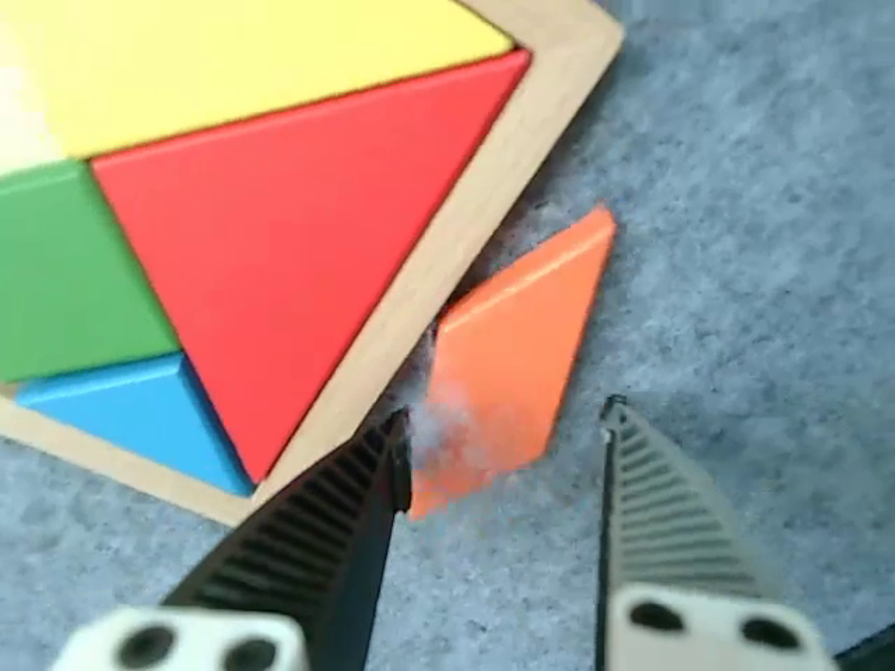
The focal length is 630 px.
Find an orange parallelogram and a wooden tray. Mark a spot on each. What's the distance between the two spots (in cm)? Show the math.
Orange parallelogram: at (516, 343), depth ≈ 11.2 cm
Wooden tray: at (525, 133), depth ≈ 9.6 cm
Difference across the image ≈ 3.2 cm
Depth difference = 11.2 − 9.6 = 1.6 cm
Straight-line distance = √(difference across the image² + depth difference²) = √(3.2² + 1.6²) = 3.6 cm
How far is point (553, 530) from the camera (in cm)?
14.5
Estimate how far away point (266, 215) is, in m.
0.102
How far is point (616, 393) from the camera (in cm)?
12.7
